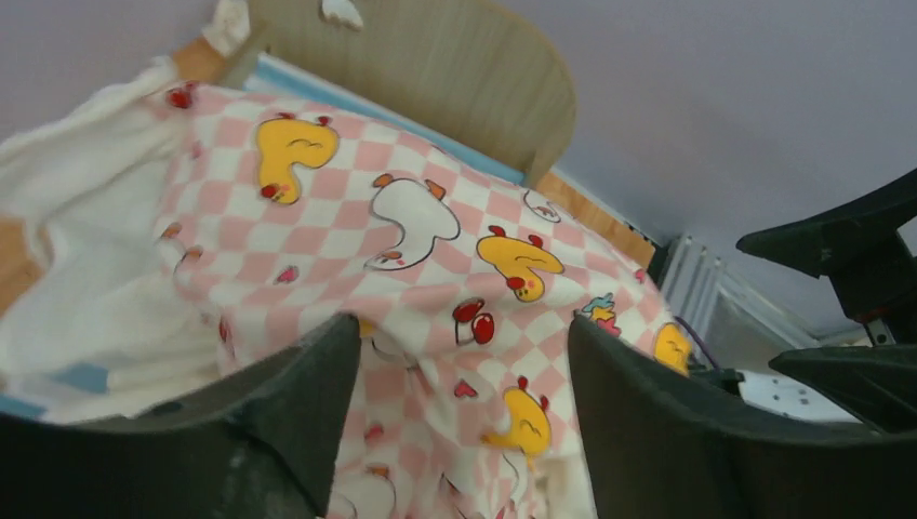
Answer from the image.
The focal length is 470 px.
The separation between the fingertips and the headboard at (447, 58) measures 16.5 in.
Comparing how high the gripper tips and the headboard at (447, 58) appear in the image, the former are lower.
